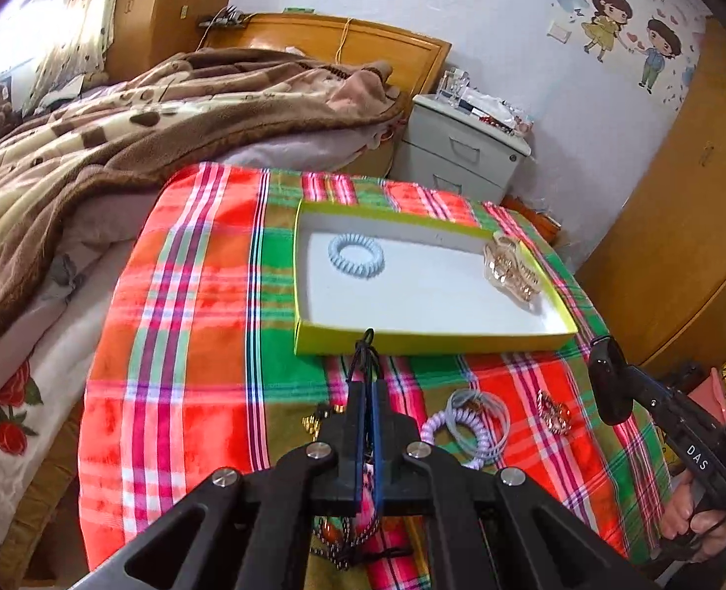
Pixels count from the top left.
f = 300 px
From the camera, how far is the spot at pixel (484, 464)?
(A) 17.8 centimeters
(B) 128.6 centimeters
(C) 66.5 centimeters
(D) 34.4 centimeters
(A)
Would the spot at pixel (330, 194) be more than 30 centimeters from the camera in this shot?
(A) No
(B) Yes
(B)
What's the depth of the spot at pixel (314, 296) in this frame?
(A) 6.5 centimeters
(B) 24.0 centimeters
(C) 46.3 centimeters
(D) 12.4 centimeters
(B)
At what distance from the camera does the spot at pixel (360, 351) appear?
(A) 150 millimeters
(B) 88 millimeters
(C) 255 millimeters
(A)
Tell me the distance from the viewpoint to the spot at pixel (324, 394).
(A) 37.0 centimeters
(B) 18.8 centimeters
(B)
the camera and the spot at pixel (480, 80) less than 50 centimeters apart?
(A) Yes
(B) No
(B)
